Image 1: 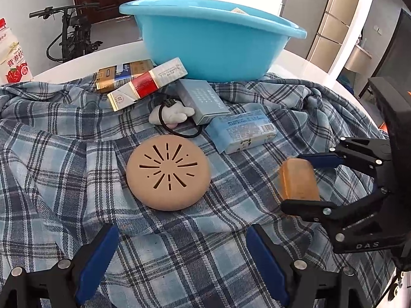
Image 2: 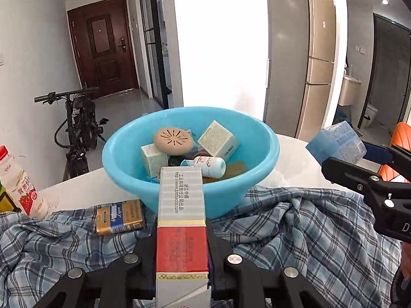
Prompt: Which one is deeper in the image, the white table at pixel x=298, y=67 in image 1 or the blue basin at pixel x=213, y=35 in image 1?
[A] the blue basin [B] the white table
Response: [B]

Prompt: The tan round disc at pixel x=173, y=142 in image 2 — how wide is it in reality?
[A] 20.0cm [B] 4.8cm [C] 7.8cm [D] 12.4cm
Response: [C]

